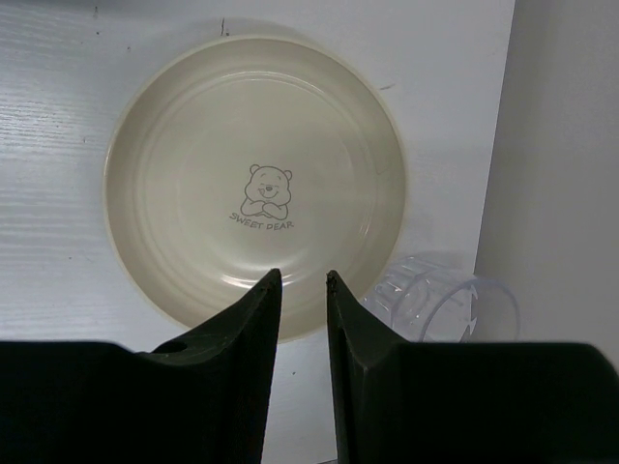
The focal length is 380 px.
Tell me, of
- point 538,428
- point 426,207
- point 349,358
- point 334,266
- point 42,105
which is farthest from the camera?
point 426,207

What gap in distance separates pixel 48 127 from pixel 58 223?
0.182ft

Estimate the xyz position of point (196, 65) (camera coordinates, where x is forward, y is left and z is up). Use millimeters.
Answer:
(231, 74, 101)

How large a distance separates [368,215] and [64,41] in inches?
8.67

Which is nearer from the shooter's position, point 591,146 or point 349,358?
point 349,358

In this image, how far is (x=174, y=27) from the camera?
0.224m

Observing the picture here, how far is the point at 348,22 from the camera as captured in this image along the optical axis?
261 mm

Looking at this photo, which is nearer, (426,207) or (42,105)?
(42,105)

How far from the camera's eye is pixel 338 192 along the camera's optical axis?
0.282 m

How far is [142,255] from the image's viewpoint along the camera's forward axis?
242 millimetres

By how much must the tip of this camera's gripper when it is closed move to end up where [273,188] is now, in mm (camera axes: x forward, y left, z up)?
(114, 25, 48)

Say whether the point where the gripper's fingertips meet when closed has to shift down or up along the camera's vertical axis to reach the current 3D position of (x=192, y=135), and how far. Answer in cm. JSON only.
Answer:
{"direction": "up", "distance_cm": 7.8}

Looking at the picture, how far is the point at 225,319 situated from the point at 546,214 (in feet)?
0.997

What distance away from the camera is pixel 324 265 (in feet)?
0.951

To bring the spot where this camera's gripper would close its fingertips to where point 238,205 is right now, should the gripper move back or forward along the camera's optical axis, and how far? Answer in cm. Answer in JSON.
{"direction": "forward", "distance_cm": 10.8}

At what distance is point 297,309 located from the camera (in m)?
0.287

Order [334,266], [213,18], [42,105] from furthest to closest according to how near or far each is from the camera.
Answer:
1. [334,266]
2. [213,18]
3. [42,105]

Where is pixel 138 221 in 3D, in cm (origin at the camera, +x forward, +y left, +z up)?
(23.7, 11.3, 0.5)

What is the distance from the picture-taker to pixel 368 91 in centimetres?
27.6

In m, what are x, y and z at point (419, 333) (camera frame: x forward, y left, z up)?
(0.339, -0.091, -0.094)

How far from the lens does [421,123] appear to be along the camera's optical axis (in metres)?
0.297

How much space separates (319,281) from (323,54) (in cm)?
16.3

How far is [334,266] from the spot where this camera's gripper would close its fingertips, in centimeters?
14.5

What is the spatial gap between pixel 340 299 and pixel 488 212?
29.0 centimetres

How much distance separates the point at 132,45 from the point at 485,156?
0.277m

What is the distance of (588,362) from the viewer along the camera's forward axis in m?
0.033
